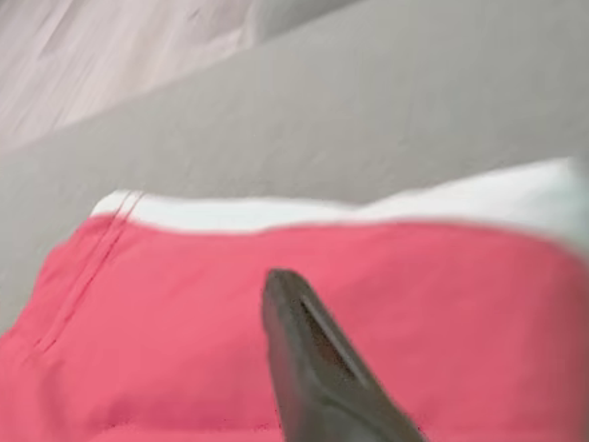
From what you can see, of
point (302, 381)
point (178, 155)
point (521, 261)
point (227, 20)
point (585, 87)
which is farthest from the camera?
point (227, 20)

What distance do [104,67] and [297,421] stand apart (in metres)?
1.48

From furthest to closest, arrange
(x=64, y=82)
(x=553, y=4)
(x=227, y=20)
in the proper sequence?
(x=64, y=82)
(x=227, y=20)
(x=553, y=4)

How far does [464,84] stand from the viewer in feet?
0.85

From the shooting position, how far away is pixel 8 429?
16.7 cm

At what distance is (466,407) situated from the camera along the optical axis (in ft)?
0.46

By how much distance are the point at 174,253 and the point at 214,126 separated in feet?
0.46

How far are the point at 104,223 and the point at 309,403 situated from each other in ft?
0.49

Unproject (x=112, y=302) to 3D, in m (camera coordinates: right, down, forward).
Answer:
(-0.053, 0.024, 0.190)

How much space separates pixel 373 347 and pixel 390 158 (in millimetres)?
107

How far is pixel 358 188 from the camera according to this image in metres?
0.24

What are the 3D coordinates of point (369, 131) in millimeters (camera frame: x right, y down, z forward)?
(26, -33, 262)

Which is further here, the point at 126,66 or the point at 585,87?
the point at 126,66

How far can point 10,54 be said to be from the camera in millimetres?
1904

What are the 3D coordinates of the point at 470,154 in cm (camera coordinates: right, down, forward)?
(5.4, -2.1, 23.0)

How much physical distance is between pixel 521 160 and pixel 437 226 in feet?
0.23

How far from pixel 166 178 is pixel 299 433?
0.23 meters

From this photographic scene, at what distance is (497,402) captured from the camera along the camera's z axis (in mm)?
139

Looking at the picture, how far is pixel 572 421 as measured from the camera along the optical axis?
0.14m

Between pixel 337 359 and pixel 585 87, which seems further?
pixel 585 87

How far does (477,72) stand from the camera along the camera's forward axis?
0.26m

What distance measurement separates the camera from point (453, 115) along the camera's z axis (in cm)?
24.8
